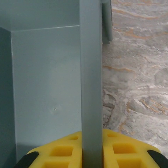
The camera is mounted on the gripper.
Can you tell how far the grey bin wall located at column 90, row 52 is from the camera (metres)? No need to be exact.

0.07

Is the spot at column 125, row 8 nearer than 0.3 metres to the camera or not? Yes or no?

yes

